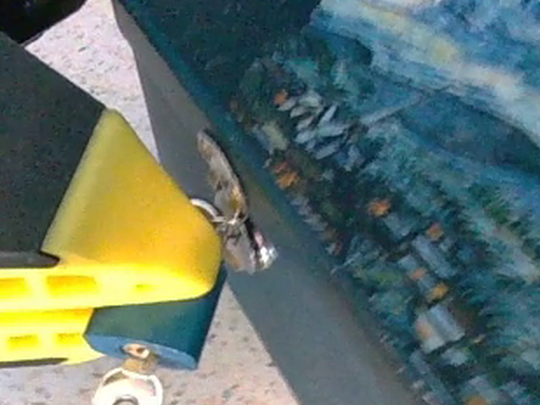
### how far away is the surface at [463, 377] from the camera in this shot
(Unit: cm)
~11.1 cm.

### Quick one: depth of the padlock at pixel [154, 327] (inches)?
~5.3 in.

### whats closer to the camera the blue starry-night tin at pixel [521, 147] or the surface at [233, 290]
The blue starry-night tin at pixel [521, 147].

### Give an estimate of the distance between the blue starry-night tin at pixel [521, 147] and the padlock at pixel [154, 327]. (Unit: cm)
~8.2 cm.

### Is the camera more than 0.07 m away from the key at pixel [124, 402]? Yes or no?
Yes.

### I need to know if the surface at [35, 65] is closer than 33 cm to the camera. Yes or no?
Yes.

